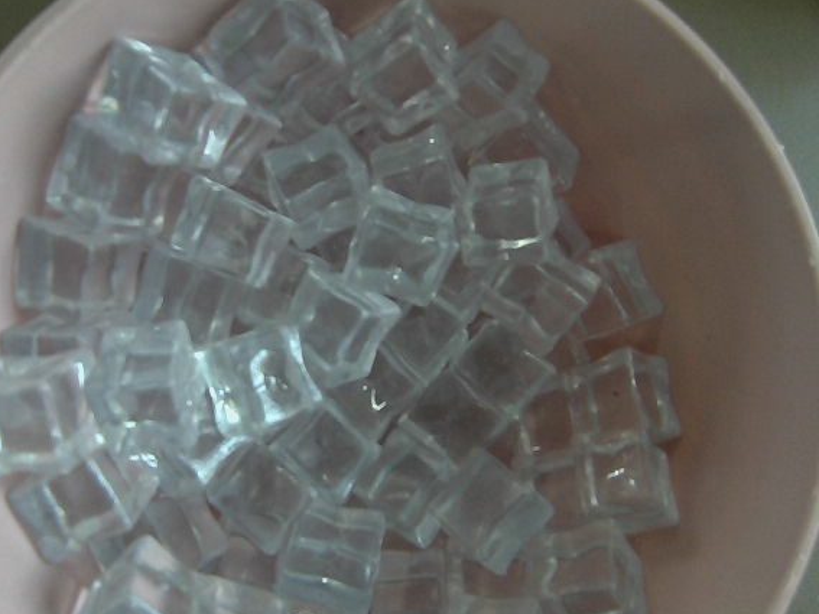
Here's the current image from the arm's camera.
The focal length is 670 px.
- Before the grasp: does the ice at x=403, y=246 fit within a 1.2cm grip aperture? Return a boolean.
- false
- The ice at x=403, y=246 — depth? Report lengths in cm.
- 18.0cm or so.
